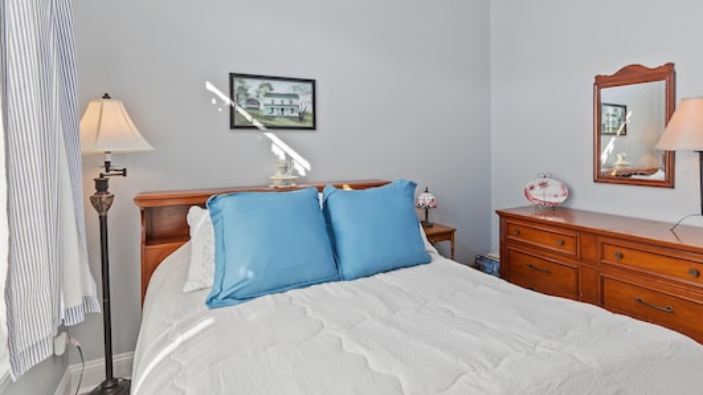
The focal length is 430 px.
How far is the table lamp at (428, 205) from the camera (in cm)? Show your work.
Endpoints: (421, 192), (431, 226)
Real size ≈ 27.5 cm
Size in pixels = √((431 - 421)² + (226 - 192)²) = 35 px
Depth = focal length × real size / size in pixels = 430 × 27.5 / 35 = 337.9 cm
